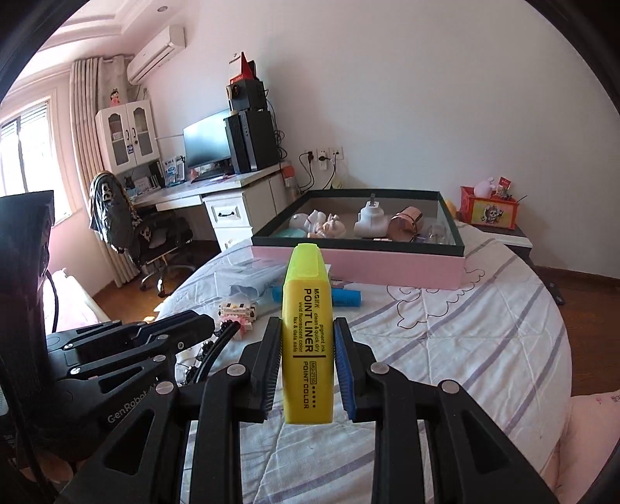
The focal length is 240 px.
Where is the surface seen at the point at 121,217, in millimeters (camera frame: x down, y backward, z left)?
(-329, -1247, 1251)

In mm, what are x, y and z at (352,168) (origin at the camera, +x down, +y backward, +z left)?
(-598, -1374, -287)

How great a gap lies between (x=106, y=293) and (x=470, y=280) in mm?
2749

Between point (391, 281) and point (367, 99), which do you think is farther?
point (367, 99)

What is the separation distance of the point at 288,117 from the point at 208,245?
146.8cm

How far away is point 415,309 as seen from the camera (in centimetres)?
23.6

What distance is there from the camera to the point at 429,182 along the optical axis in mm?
1220

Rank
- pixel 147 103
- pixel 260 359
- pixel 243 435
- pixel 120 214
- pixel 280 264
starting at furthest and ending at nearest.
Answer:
pixel 147 103
pixel 120 214
pixel 280 264
pixel 243 435
pixel 260 359

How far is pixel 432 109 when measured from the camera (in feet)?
3.241

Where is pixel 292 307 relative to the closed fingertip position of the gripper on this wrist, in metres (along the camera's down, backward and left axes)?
(-0.016, 0.013, 0.007)

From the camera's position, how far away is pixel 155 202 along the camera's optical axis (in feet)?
4.776

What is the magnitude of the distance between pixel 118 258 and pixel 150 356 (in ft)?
7.987

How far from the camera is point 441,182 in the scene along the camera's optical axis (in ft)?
3.892

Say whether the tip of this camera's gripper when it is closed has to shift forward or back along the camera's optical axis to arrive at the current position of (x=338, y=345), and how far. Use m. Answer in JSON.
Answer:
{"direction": "back", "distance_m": 0.031}

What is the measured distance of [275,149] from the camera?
54.51 inches

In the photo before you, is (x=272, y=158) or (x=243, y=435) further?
(x=272, y=158)

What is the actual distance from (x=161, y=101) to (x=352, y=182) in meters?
2.017

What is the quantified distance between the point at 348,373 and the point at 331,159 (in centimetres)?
150.0

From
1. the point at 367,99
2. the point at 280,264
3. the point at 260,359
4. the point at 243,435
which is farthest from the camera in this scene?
the point at 367,99

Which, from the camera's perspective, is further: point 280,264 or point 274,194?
point 274,194

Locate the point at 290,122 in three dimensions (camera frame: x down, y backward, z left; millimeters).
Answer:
(-929, -1350, 98)

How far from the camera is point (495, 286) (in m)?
0.231

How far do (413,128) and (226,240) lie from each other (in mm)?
1271

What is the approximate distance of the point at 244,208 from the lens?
1.170 metres

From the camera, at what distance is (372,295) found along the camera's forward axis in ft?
0.893

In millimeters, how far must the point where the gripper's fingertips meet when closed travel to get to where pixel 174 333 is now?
86

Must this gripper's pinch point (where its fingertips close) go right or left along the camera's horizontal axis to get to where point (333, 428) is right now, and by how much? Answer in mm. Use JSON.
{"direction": "right", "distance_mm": 19}
